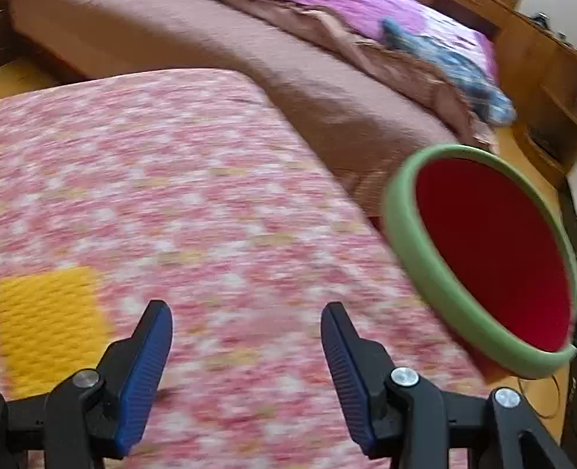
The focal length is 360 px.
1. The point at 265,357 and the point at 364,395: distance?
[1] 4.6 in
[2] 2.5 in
[1]
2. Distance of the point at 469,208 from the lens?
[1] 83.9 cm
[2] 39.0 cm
[2]
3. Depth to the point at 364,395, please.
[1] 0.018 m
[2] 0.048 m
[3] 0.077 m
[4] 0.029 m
[3]
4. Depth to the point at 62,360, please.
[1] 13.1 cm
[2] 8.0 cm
[1]
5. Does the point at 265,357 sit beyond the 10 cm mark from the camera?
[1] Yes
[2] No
[1]
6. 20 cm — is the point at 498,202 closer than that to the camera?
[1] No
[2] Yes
[1]
